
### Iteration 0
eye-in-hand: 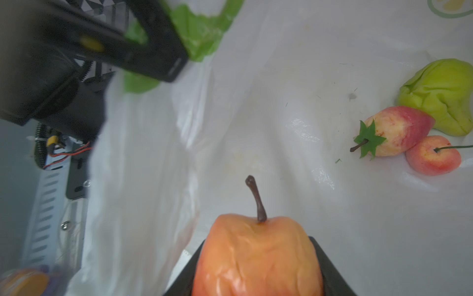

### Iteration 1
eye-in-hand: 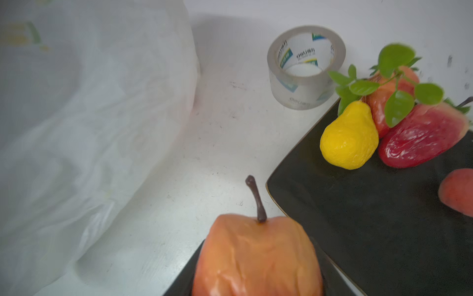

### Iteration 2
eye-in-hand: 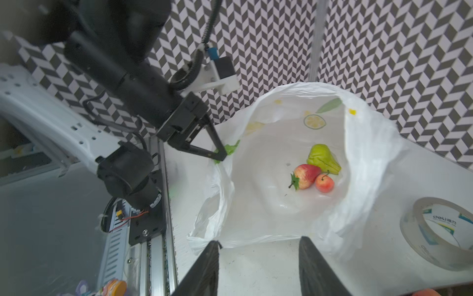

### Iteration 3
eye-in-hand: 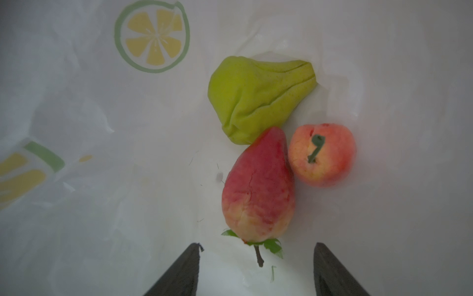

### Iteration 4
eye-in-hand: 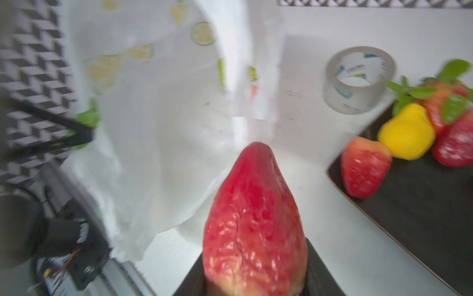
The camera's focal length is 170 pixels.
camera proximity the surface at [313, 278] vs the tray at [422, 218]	The surface at [313, 278]
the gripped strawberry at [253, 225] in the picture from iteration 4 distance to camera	7 cm
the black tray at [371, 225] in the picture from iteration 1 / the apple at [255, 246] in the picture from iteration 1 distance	17 cm
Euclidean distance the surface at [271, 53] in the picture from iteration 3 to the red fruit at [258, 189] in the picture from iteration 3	12 cm
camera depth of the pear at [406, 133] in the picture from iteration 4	20 cm
